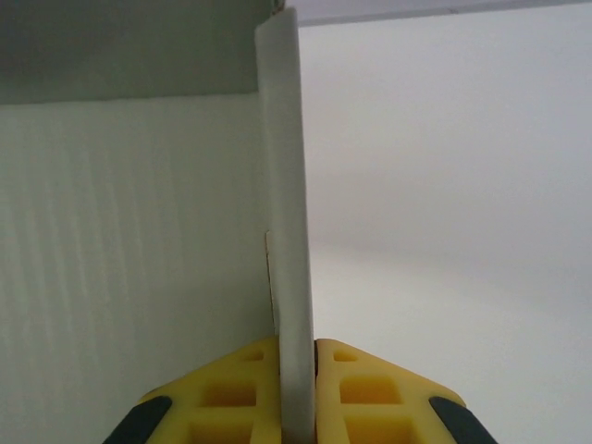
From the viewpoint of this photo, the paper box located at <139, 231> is 11.2 centimetres away.
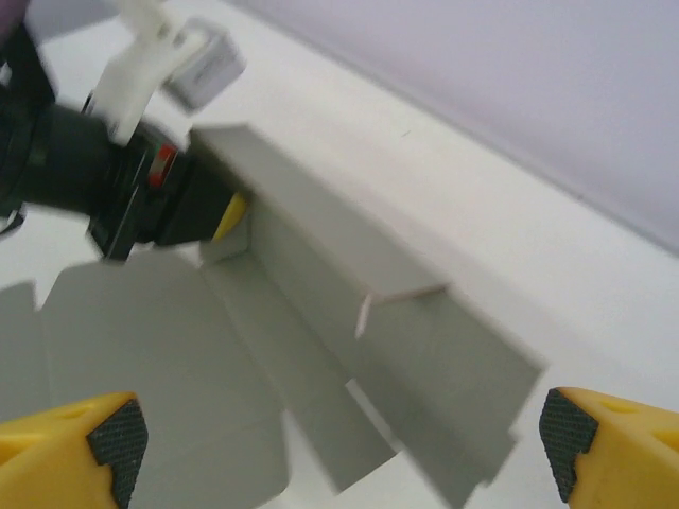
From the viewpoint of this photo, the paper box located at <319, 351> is 31.7 centimetres away.
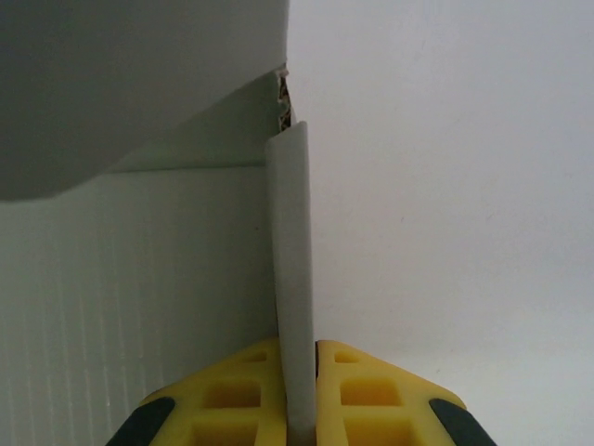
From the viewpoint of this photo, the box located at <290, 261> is 5.8 centimetres away.
